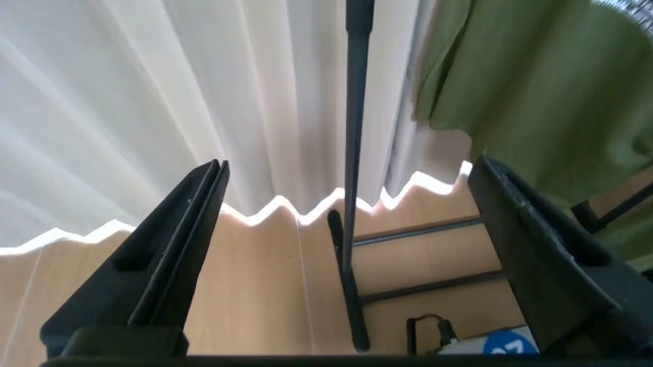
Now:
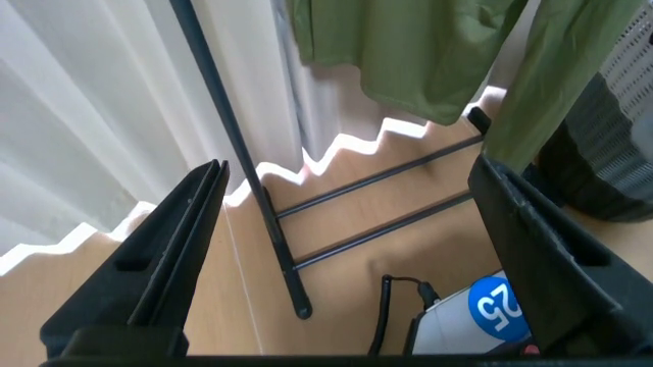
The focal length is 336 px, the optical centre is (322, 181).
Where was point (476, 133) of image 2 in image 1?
hidden
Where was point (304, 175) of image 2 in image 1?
[377, 208]
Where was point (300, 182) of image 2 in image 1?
[372, 214]
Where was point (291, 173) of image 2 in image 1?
[364, 203]
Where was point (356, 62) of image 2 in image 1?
[470, 131]
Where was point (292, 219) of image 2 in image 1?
[361, 250]
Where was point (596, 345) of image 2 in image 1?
on the gripper
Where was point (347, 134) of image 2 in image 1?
[424, 173]
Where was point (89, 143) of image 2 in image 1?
[197, 156]
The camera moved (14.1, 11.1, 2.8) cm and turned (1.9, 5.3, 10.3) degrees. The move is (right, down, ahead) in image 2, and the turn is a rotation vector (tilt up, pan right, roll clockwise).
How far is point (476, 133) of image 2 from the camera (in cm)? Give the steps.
In image 1: hidden, so can't triangulate
Depth: about 104.1 cm
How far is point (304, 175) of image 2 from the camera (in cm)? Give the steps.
In image 1: (377, 208)
Lens distortion: small
Without the rotation = (377, 208) rotated by (-1.9, -5.3, -10.3) degrees = (351, 211)
Shift in x = 351 - 304 = 47 px
Pixels from centre = 351 - 322 = 29 px
Depth = (focal length * move right - pixels from centre * move ahead) / shift = (336 * 14.1 - 29 * 2.8) / 47 = (4737.6 - 81.2) / 47 = 4656.4 / 47 = 99.1 cm
